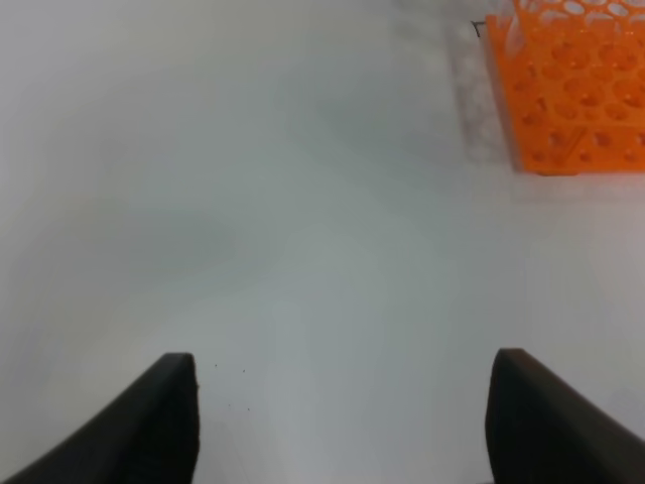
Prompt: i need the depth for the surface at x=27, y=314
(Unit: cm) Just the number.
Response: 35.8

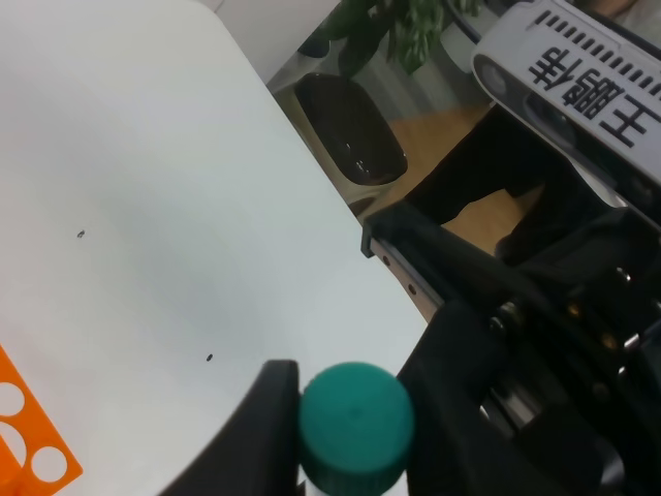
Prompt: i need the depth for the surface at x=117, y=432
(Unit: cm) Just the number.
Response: 37.7

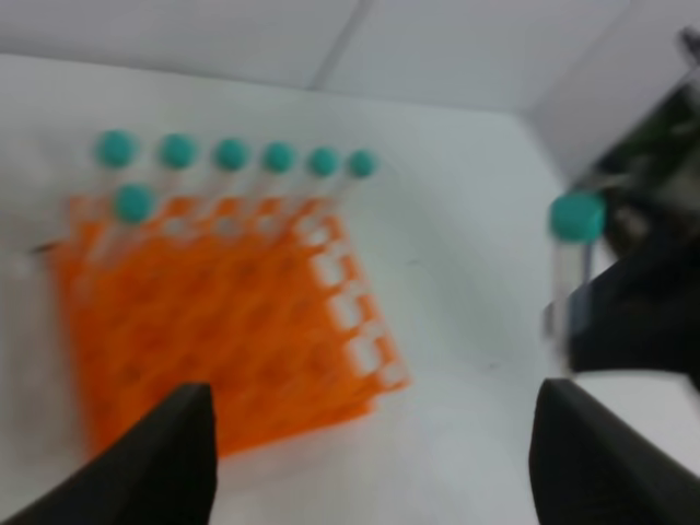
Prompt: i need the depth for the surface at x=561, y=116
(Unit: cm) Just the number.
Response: 98.7

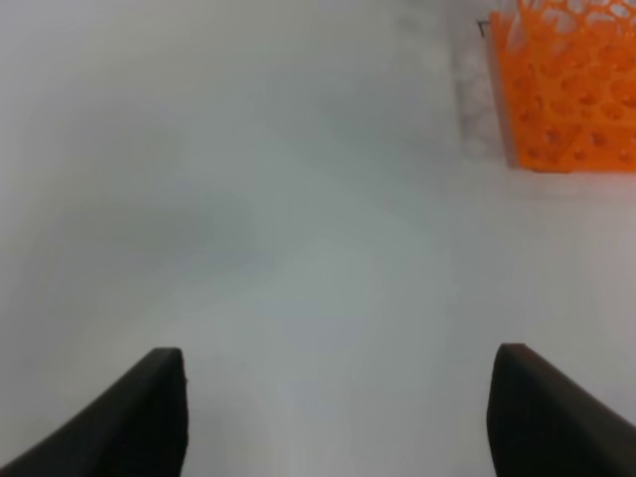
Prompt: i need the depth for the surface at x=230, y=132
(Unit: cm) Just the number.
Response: 44.0

